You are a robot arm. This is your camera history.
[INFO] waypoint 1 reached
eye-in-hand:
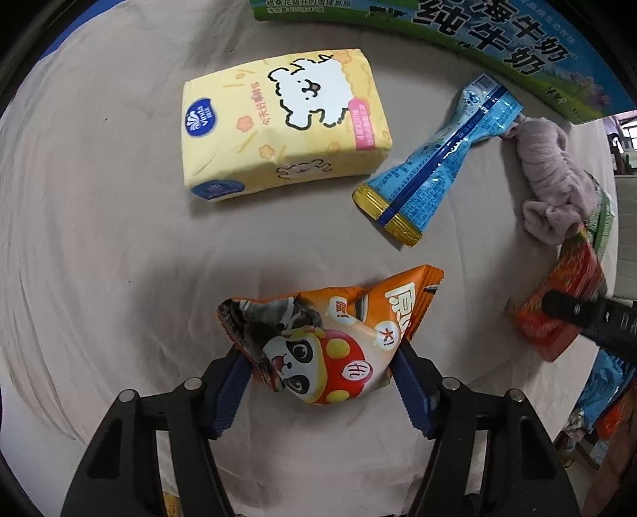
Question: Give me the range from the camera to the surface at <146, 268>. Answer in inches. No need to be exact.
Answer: 5

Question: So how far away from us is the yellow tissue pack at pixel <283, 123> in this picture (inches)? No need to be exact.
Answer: 4

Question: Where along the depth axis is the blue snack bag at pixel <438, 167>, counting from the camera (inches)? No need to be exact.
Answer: 5

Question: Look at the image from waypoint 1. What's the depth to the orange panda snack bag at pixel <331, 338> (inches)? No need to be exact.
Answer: 4

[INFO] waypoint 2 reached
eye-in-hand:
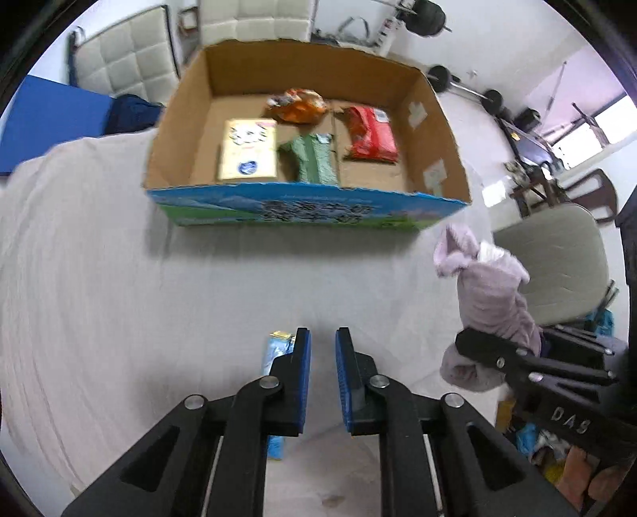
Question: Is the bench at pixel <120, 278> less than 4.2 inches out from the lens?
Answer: no

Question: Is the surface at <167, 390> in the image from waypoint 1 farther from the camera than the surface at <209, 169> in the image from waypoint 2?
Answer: no

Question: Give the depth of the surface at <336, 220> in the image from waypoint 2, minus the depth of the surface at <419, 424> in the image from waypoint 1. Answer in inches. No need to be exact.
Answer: 9

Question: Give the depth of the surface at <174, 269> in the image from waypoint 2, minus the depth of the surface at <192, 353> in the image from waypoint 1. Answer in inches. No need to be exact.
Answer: 5

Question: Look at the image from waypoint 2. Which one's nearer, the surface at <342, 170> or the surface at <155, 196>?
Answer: surface at <155, 196>

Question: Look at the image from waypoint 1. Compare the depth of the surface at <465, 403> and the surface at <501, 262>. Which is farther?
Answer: surface at <501, 262>

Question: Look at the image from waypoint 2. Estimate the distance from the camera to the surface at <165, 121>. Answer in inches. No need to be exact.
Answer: 7

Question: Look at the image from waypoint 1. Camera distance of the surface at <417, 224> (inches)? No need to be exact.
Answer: 5

